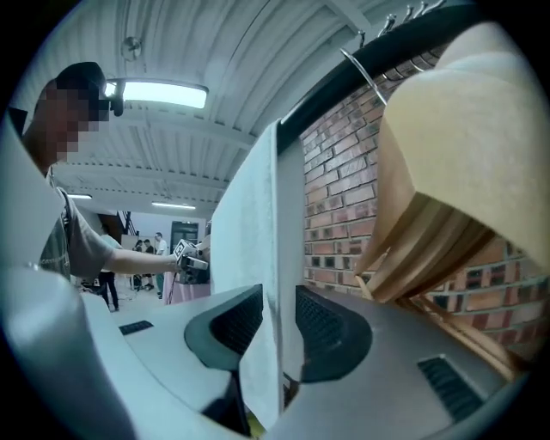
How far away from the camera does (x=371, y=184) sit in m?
0.387

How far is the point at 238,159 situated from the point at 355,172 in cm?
212.4

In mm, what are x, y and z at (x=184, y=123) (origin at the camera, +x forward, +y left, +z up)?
(1093, 1088, 1156)

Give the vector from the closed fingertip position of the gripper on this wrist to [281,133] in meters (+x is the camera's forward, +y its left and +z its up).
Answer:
(0.015, -0.011, 0.147)

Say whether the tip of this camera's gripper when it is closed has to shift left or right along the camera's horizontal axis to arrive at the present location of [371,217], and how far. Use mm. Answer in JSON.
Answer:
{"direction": "right", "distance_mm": 326}

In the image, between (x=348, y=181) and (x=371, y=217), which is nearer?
(x=371, y=217)

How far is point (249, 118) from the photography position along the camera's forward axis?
4.324ft

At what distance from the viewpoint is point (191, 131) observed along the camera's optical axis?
1175 millimetres

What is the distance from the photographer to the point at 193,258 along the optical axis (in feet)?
1.288

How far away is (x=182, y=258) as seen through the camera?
1.262 ft

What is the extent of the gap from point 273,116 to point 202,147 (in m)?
1.308

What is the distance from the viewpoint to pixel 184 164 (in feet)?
6.642

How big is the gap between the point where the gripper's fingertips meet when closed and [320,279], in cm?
51.0

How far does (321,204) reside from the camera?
0.570 m

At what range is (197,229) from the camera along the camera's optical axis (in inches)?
185.02

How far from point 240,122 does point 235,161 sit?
2.753 feet

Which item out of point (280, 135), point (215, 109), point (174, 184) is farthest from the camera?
point (174, 184)

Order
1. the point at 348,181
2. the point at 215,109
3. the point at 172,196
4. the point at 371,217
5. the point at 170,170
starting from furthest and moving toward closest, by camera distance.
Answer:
1. the point at 172,196
2. the point at 170,170
3. the point at 215,109
4. the point at 348,181
5. the point at 371,217

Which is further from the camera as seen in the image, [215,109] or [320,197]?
[215,109]

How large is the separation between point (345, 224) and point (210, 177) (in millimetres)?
2925

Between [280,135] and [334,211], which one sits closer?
[280,135]

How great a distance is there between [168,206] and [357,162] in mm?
4051

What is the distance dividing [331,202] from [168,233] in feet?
18.954

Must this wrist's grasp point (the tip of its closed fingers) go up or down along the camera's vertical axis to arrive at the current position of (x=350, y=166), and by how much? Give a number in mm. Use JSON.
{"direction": "up", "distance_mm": 279}

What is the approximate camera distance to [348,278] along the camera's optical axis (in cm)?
42.6

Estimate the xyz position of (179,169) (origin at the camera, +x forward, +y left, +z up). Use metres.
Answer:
(2.150, 1.999, 1.068)

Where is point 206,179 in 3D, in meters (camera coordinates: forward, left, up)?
(2.597, 1.582, 0.961)
